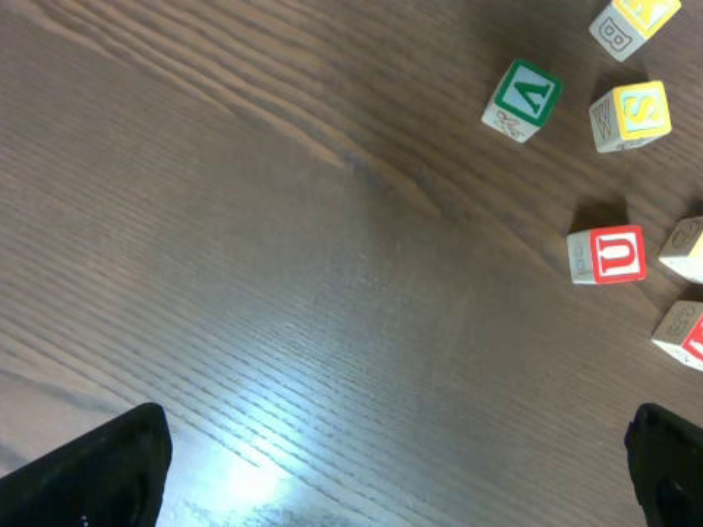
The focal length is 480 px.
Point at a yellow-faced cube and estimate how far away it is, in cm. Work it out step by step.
Position in the image: (630, 116)
Opposite edges: (624, 87), (635, 146)
Apparent size = √((635 − 624)² + (146 − 87)²) = 60 px
True size ≈ 3.3 cm
Distance = focal length × true size ÷ apparent size = 480 × 3.3 ÷ 60 = 26.4 cm
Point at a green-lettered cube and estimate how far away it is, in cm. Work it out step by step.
Position in the image: (523, 103)
Opposite edges: (498, 88), (548, 115)
Apparent size = √((548 − 498)² + (115 − 88)²) = 57 px
True size ≈ 3.1 cm
Distance = focal length × true size ÷ apparent size = 480 × 3.1 ÷ 57 = 26.1 cm
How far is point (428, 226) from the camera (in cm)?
28.6
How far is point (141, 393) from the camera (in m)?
0.277
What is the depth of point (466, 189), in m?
0.288
